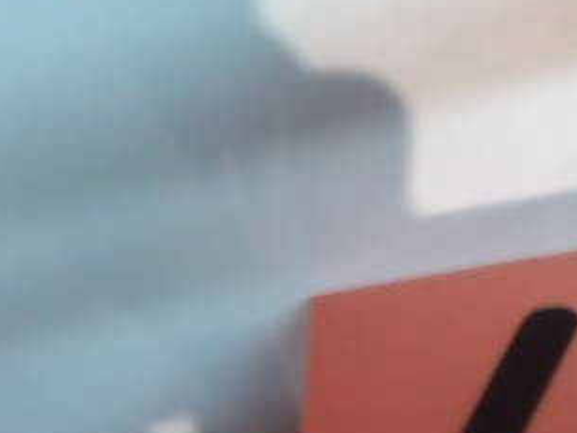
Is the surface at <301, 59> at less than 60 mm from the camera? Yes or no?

no

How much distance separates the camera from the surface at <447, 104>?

107 mm

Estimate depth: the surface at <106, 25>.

105 mm

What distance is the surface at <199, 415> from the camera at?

136 mm

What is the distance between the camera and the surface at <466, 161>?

111 mm

